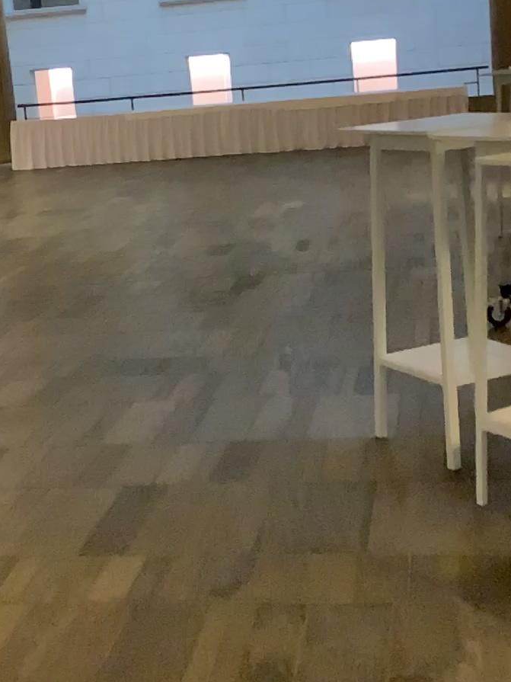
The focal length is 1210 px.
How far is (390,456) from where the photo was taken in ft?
14.5

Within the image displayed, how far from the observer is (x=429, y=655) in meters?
3.02

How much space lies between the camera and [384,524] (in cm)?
383

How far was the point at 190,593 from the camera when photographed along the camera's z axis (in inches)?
136

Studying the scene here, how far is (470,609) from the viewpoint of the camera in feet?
10.6
